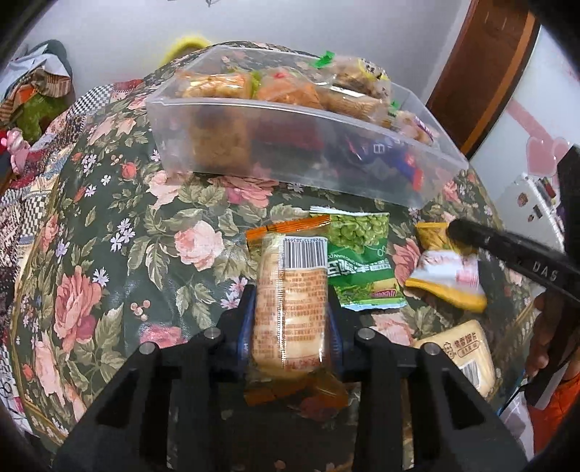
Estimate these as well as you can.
> Suppose someone pokes the floral cloth near (137, 254) so it slides right in the picture; does it go toward the centre or away from the centre of the frame?
toward the centre
> In photo terms, if a rope tied to the floral cloth near (137, 254) is pulled rightwards, does the floral cloth near (137, 254) move away from the centre or toward the centre?
toward the centre
